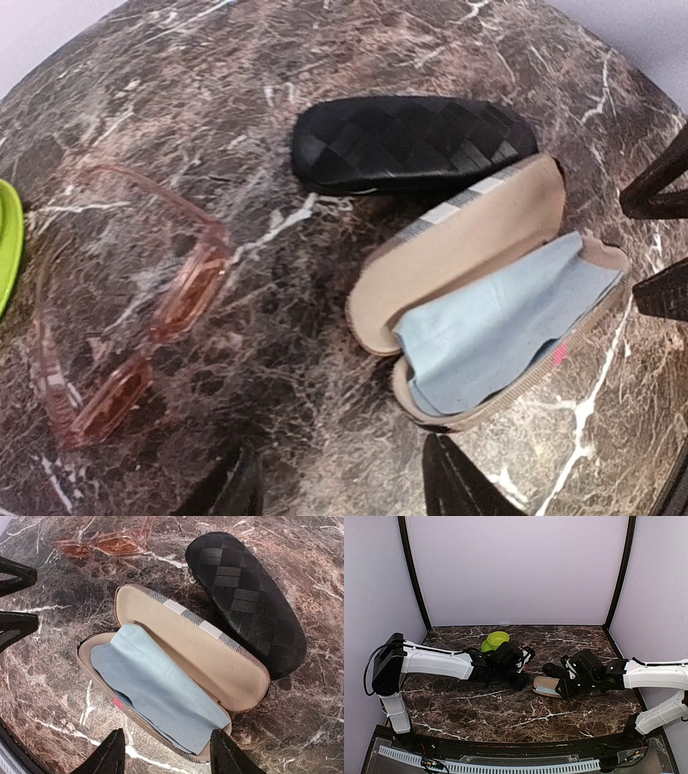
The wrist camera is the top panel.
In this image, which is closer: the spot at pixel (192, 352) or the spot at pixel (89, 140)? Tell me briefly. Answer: The spot at pixel (192, 352), it seems.
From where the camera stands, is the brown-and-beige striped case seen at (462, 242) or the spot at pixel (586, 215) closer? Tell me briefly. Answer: The brown-and-beige striped case seen at (462, 242) is closest.
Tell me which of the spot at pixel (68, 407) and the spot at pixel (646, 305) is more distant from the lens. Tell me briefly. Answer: The spot at pixel (68, 407) is farther.
